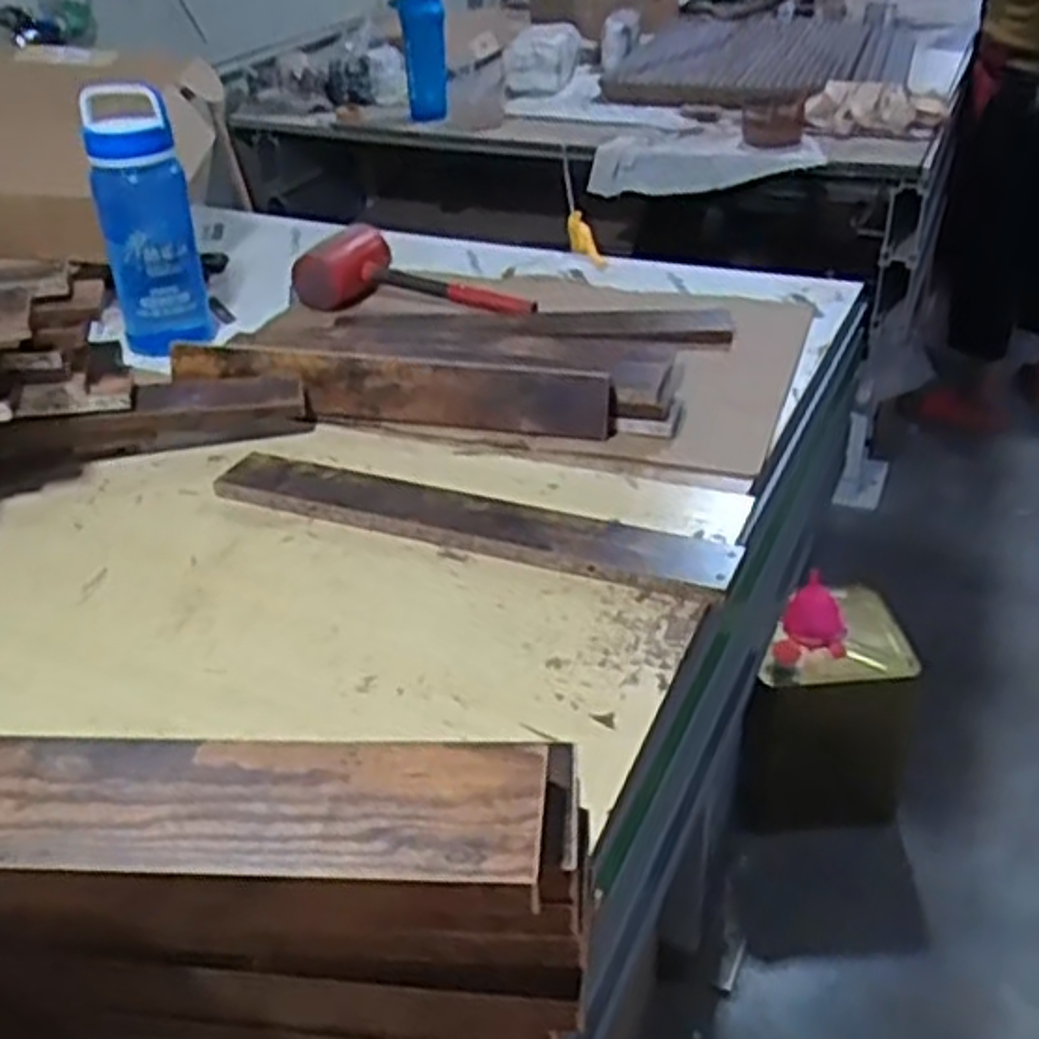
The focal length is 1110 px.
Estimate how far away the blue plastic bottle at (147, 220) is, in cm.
123.0
